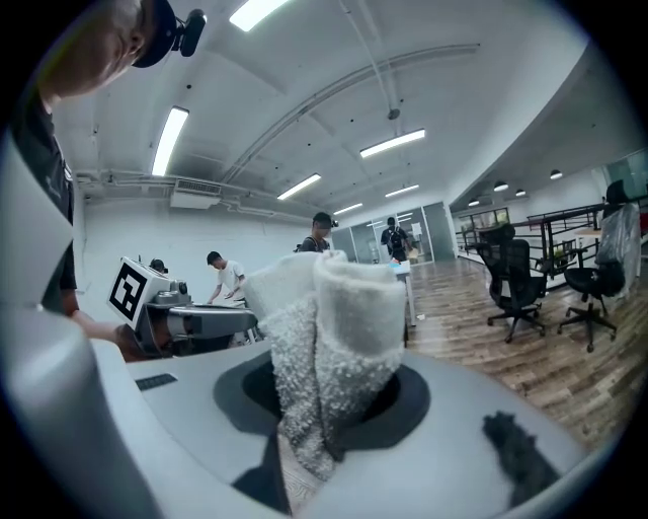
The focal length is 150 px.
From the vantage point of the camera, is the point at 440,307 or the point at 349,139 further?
the point at 349,139

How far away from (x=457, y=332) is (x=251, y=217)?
507.3 cm

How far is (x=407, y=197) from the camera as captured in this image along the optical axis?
520.2 cm

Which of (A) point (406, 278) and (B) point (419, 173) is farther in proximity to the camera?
(B) point (419, 173)

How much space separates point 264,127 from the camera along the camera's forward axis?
6.362 ft

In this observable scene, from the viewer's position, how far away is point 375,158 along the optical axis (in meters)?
3.898

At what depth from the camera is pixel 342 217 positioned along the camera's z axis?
6.183m

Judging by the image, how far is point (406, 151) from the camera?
3636 millimetres

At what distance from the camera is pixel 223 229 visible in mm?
3380

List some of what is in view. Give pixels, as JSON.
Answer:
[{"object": "cloth", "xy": [329, 334]}]

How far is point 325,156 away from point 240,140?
83.60 inches

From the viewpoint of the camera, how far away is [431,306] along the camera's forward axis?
85.57 inches

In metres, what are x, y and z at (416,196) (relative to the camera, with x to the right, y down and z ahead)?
(3.440, -2.453, 5.056)

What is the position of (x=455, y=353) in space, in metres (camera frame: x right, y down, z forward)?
(1.224, 0.878, 1.056)

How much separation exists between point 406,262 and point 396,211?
3.814 metres

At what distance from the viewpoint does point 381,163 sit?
4.227 meters

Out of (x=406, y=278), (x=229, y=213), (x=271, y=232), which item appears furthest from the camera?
(x=271, y=232)

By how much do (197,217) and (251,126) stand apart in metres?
2.325
